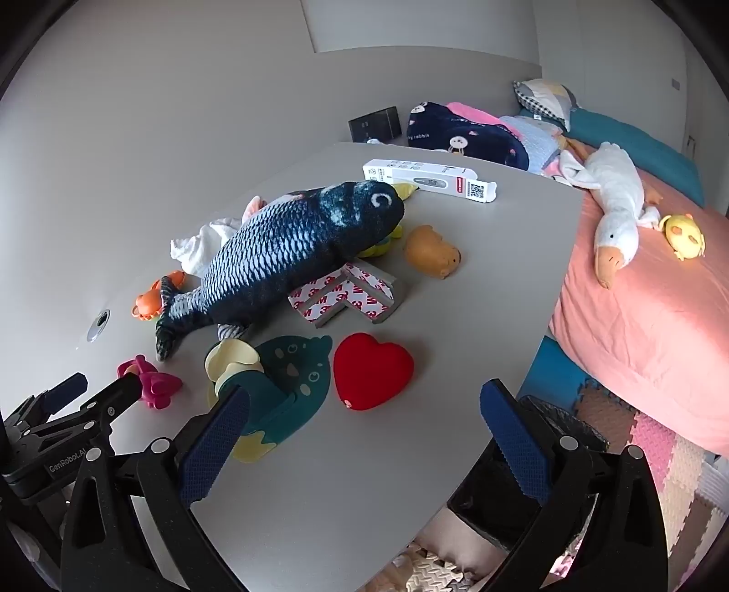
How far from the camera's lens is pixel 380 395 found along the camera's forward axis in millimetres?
149

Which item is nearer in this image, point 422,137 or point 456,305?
point 456,305

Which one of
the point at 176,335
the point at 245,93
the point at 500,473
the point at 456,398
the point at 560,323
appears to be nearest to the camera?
the point at 456,398

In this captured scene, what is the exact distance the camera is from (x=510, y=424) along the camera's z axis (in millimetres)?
80

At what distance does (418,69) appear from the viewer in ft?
1.91

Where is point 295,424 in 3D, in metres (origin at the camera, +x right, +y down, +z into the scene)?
(-0.043, 0.074, 0.161)

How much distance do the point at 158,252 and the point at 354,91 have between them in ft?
1.72

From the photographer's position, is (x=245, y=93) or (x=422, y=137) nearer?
(x=245, y=93)

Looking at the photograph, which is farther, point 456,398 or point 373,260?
point 373,260

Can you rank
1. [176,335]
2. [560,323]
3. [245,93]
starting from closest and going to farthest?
1. [176,335]
2. [245,93]
3. [560,323]

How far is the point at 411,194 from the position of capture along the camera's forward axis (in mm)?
313

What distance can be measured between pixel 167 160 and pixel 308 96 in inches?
11.65

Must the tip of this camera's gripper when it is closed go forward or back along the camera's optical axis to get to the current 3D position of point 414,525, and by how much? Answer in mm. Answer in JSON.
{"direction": "back", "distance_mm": 18}

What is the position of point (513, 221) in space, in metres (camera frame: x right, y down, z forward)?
(0.154, -0.089, 0.251)

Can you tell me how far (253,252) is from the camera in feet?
0.56

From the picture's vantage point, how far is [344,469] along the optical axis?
5.45 inches

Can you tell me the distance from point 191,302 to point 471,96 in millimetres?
1183

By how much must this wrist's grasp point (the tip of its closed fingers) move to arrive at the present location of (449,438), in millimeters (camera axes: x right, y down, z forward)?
(46, 38, 10)

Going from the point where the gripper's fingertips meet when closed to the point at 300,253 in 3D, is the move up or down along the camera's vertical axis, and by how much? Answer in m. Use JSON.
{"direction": "up", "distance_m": 0.068}

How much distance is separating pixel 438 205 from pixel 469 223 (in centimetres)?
4.8

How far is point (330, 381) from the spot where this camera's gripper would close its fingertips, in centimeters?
5.5

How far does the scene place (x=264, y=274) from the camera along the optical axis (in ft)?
0.55

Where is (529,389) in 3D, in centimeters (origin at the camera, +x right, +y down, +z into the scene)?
(57.2, 28.8, 81.9)

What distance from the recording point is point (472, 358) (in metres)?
0.17

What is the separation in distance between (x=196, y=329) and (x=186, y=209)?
270mm

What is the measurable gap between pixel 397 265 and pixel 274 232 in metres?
0.11

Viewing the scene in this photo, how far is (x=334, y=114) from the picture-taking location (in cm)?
49.6
